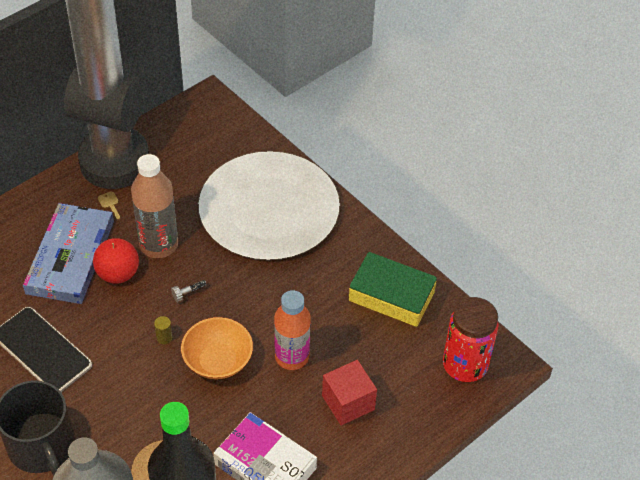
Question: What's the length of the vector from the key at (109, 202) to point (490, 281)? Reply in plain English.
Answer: approx 1.1 metres

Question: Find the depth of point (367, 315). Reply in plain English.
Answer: About 1.7 metres.

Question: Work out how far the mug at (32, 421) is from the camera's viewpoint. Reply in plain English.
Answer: It's roughly 1.6 metres from the lens.

